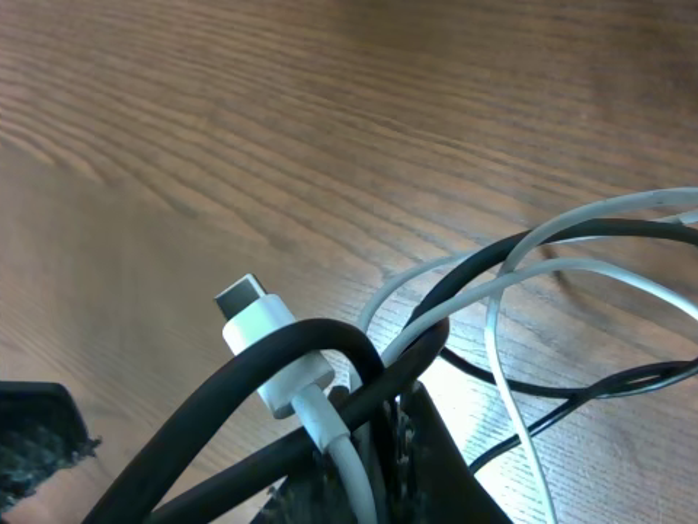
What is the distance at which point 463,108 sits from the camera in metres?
0.247

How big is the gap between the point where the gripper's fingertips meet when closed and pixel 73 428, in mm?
59

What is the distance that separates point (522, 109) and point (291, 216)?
0.150 meters

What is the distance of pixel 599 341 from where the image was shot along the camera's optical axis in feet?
0.756

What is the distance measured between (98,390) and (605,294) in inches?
15.67

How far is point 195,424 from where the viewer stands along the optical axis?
7.2cm

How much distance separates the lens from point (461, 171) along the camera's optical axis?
0.251 meters

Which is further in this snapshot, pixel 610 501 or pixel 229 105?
pixel 229 105

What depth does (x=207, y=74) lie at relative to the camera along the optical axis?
31.8 centimetres

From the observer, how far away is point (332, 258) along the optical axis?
0.293m

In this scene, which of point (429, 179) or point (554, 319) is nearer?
point (554, 319)

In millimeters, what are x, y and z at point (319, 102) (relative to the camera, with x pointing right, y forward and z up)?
(-18, 284, 96)

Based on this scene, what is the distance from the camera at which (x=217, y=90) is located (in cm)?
31.6

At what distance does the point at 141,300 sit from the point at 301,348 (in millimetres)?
329

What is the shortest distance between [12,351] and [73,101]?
0.818 feet

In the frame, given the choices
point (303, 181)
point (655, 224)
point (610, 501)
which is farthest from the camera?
point (303, 181)

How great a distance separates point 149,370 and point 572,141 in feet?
1.117

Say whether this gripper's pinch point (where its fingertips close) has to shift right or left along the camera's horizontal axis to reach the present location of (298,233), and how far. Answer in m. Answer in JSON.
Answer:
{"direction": "left", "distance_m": 0.035}

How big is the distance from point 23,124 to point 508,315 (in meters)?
0.423

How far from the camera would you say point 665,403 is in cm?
22.1

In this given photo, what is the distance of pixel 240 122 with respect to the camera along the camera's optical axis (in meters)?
0.311

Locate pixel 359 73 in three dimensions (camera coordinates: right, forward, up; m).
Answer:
(0.007, 0.270, 0.108)

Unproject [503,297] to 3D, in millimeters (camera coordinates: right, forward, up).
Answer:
(83, 249, -19)

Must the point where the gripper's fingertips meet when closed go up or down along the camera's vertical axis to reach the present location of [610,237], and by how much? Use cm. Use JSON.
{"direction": "up", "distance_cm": 4.6}

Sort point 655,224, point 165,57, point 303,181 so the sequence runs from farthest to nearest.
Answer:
point 165,57 → point 303,181 → point 655,224

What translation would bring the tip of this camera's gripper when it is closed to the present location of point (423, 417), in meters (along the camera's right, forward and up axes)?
(0.008, -0.017, 0.009)
